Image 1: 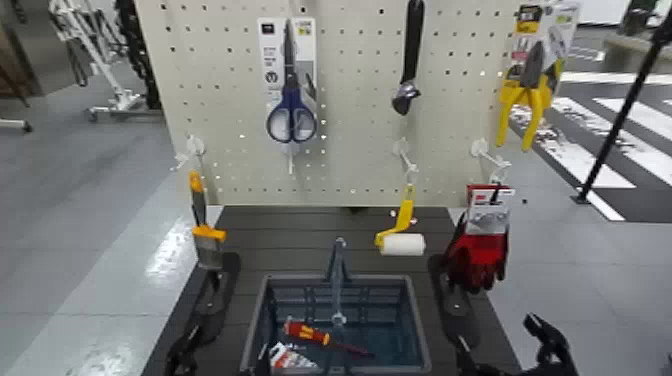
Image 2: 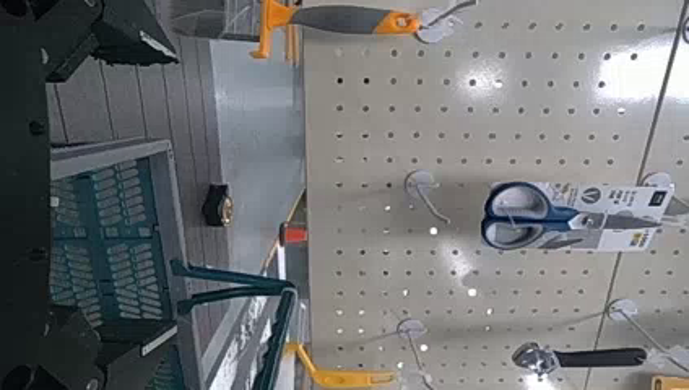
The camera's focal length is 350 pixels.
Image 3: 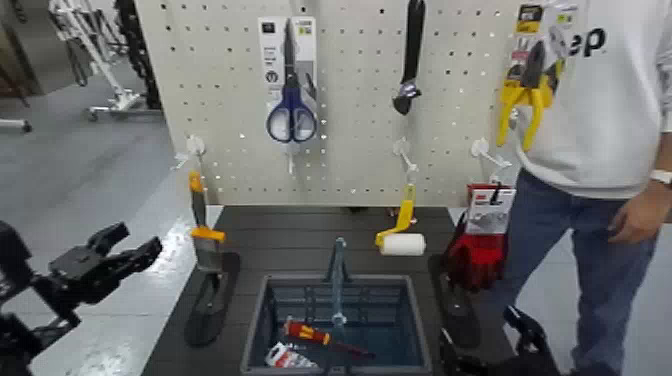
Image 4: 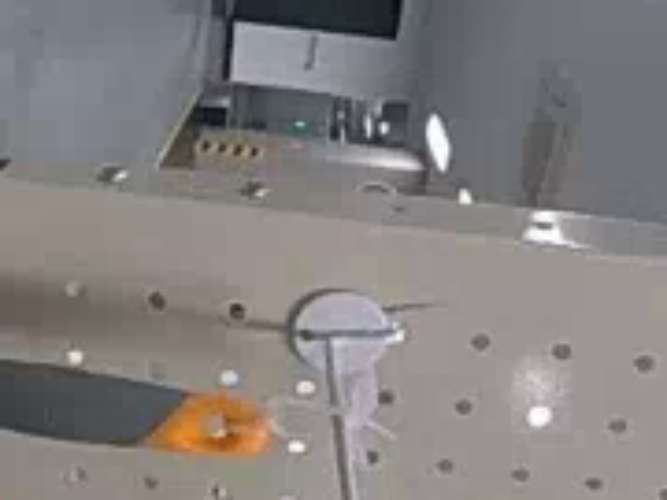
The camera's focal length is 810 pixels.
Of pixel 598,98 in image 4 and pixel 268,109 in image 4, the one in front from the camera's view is pixel 598,98 in image 4.
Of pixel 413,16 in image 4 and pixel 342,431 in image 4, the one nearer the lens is pixel 342,431 in image 4.
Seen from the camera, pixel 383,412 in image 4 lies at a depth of 305 millimetres.
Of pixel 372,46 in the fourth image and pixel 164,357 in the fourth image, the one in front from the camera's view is pixel 164,357 in the fourth image.
